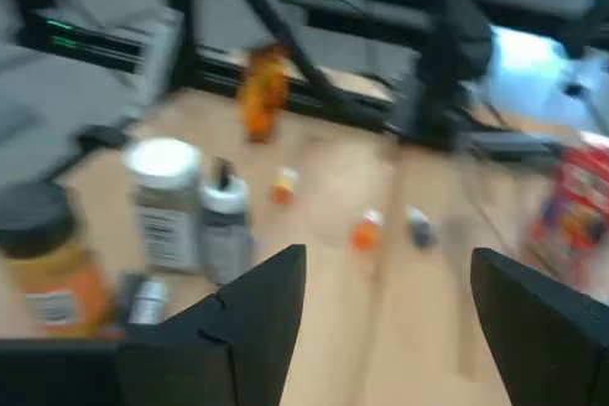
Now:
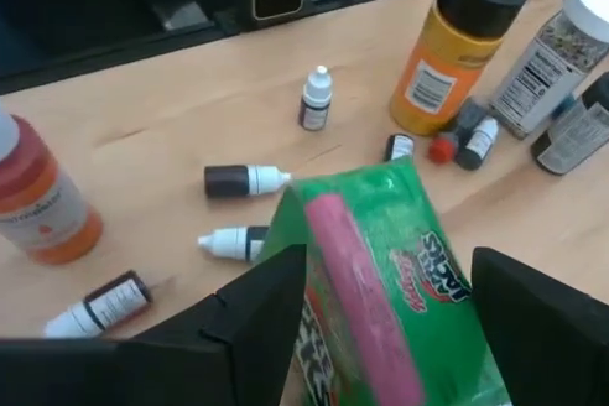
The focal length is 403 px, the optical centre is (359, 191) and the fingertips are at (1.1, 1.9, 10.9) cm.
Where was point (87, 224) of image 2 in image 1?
out of view
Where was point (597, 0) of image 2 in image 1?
[150, 162]
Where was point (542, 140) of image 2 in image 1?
[207, 267]
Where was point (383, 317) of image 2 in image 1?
out of view
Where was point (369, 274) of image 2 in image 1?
out of view
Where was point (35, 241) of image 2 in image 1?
out of view
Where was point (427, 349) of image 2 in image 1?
out of view
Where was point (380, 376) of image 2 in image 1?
out of view
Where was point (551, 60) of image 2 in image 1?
[154, 214]
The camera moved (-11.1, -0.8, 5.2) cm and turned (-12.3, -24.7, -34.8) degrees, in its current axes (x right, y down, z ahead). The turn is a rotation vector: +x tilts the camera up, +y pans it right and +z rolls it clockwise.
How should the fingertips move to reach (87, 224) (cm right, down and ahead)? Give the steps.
In image 1: out of view, so can't triangulate
Depth ~ 19.3 cm
Right of the camera ~ -13.2 cm
Down from the camera ~ 1.6 cm
Offset = (right, down, depth) - fingertips = (-13.2, 1.6, 19.3) - (1.1, 1.9, 10.9) = (-14.3, -0.3, 8.4) cm
Between the fingers? no
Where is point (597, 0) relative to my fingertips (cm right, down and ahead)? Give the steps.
In image 1: (150, 162)
Lens distortion: small
Corrected for the turn = (150, 162) rotated by (12.3, 24.7, 34.8) degrees = (400, 22)
Parallax in x = 400 - 597 = -197 px
Pixels from centre = 400 - 359 = 41 px
Depth = (focal length * move right - pixels from centre * move ahead) / parallax = (403 * (-11.1) - 41 * 5.2) / (-197) = (-4473.3 - 213.2) / (-197) = -4686.5 / (-197) = 23.8 cm
Right of the camera ~ 14.2 cm
Down from the camera ~ -11.5 cm
Offset = (right, down, depth) - fingertips = (14.2, -11.5, 23.8) - (1.1, 1.9, 10.9) = (13.1, -13.4, 12.9) cm
Between the fingers? no
